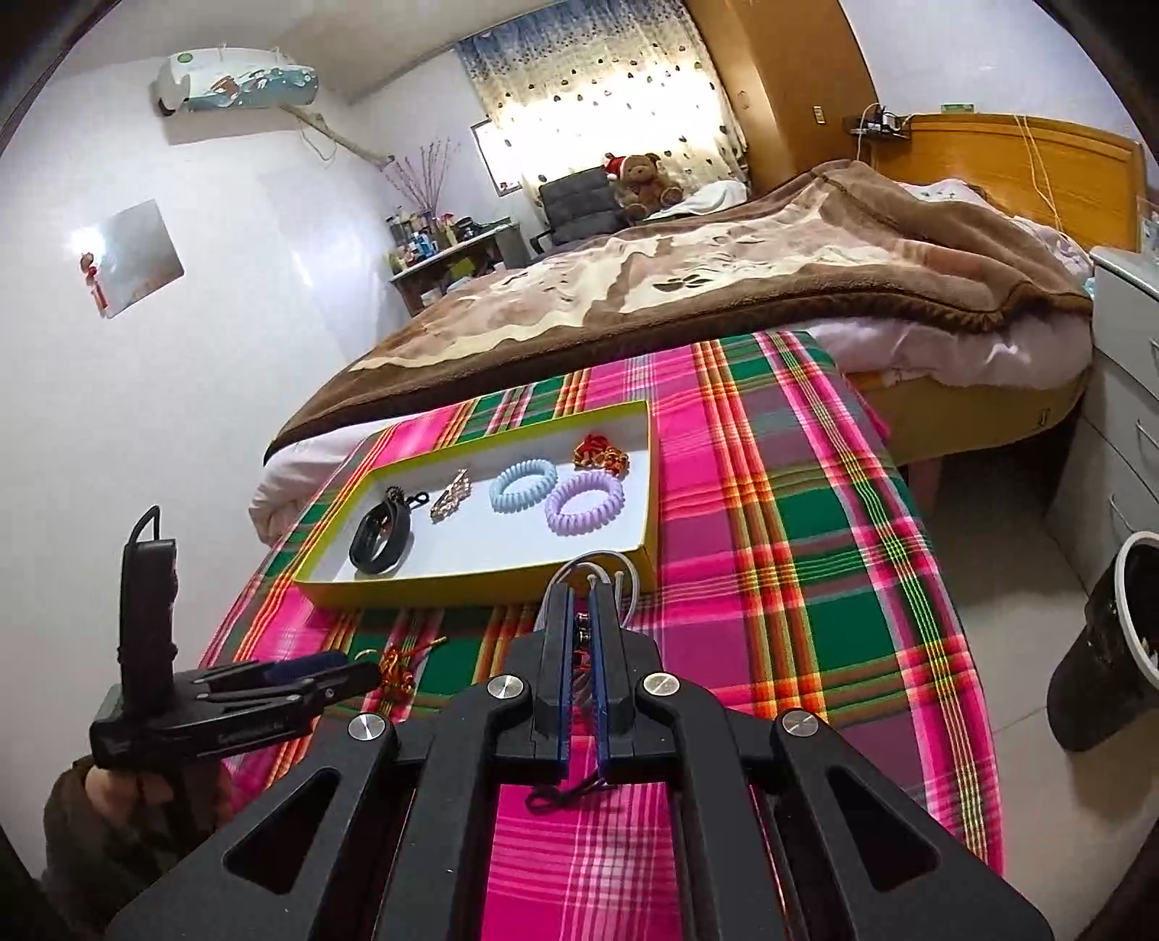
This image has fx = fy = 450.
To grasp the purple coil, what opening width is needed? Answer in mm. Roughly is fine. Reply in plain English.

About 53 millimeters, judging by the image.

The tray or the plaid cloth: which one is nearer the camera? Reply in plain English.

It's the plaid cloth.

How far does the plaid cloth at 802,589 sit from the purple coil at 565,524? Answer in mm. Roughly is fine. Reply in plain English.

149 millimeters

